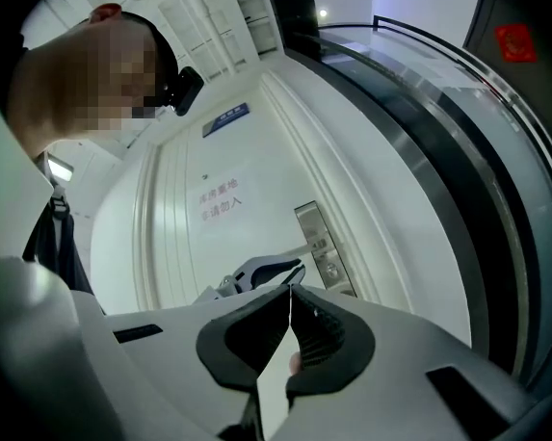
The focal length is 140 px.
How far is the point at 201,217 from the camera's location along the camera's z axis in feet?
1.752

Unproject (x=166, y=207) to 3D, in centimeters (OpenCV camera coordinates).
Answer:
(-53.9, -6.0, 62.5)

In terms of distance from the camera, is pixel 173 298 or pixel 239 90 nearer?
pixel 173 298

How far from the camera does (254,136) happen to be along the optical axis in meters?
0.563

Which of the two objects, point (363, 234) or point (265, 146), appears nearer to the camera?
point (363, 234)

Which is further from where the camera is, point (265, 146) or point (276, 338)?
point (265, 146)

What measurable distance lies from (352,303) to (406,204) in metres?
0.406

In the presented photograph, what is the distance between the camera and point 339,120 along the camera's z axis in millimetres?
438

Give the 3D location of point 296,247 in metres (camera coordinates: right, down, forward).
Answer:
(0.056, 0.077, 0.401)

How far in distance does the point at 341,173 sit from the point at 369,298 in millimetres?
332

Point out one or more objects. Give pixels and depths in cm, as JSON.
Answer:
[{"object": "plate", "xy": [319, 239], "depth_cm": 38.5}]

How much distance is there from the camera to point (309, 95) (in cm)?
51.4

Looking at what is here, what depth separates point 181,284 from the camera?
1.610ft

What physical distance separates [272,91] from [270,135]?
0.301 m

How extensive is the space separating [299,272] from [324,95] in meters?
0.705

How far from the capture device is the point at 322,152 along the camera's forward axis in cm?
40.4

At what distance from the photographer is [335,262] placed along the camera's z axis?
0.355 m

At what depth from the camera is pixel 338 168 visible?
0.372m
